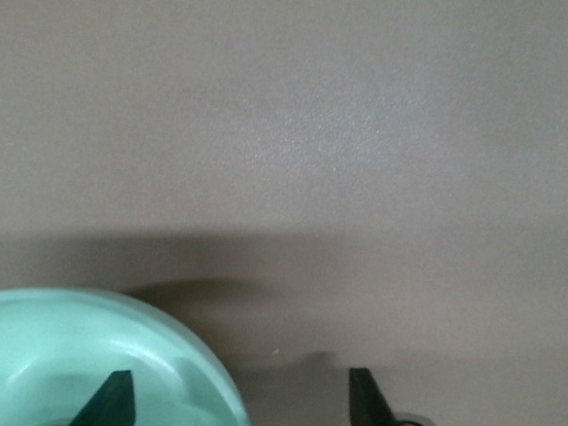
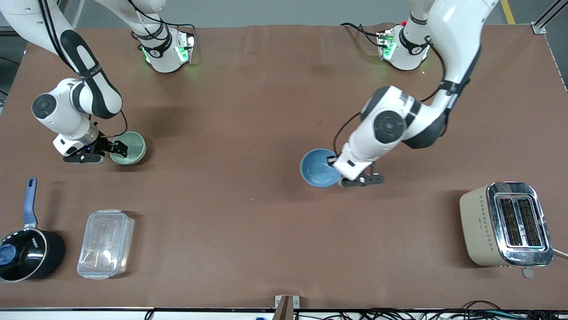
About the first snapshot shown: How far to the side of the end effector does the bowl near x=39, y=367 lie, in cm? Roughly 8.2 cm left for the bowl near x=39, y=367.
